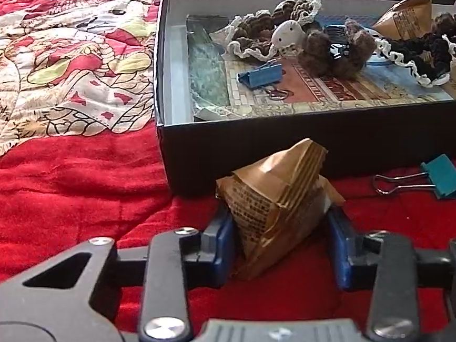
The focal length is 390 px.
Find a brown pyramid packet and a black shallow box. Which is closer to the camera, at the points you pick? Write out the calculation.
Brown pyramid packet: pixel (278, 198), depth ≈ 13.1 cm
Black shallow box: pixel (368, 141), depth ≈ 18.7 cm
Depths: 13.1 < 18.7
Closer to the camera: brown pyramid packet
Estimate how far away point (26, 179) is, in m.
0.173
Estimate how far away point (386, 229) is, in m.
0.172
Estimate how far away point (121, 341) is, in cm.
5.4
